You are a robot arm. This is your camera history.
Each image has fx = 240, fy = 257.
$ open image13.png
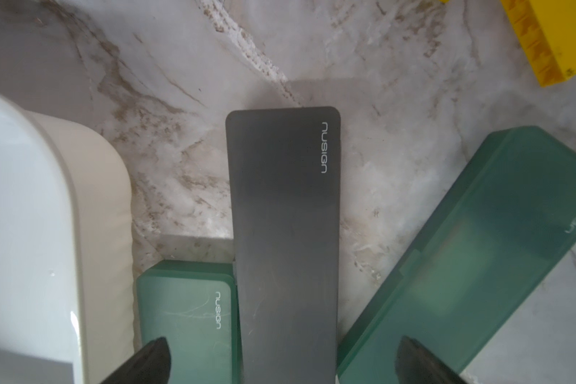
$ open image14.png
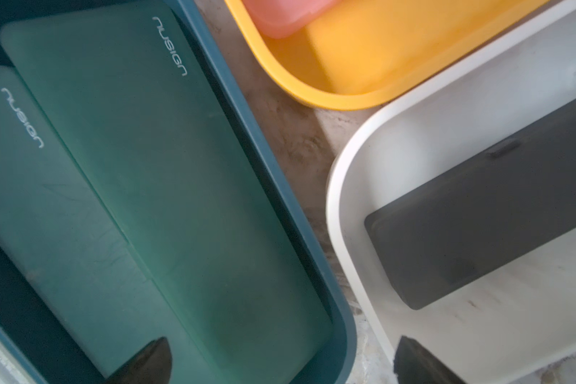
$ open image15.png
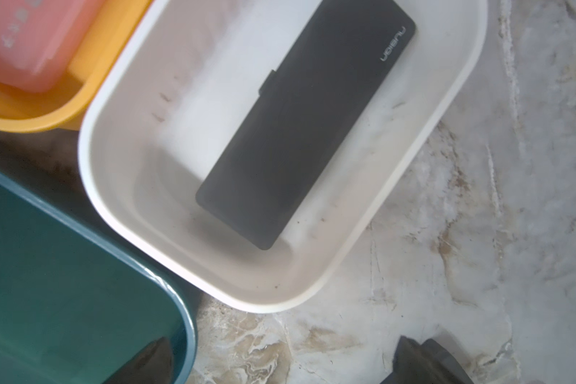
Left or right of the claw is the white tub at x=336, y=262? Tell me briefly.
That's right.
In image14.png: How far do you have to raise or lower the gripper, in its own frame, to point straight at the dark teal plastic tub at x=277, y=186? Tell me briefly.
Jog 4.8 centimeters up.
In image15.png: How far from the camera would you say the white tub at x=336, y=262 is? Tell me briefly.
I'd estimate 15.7 centimeters.
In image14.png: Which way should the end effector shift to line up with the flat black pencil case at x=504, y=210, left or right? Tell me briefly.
It's right for the flat black pencil case at x=504, y=210.
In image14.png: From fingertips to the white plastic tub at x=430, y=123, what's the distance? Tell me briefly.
17.0 centimeters from the fingertips.
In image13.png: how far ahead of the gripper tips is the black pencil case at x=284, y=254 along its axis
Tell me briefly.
7.1 centimeters along the approach axis.
